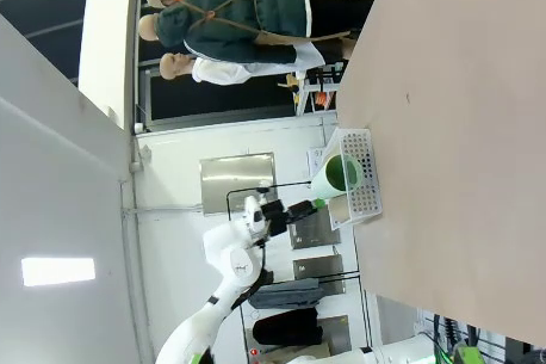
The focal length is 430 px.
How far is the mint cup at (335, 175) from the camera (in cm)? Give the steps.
True size ≈ 9.1 cm
Edge pixels: (328, 159), (343, 193)
Apparent size = sqrt((343 - 328)^2 + (193 - 159)^2) = 37 px
Depth = focal length * true size / apparent size = 430 * 9.1 / 37 = 105.8 cm
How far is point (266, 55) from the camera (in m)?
2.152
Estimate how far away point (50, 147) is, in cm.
253.1
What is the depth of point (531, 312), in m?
0.415
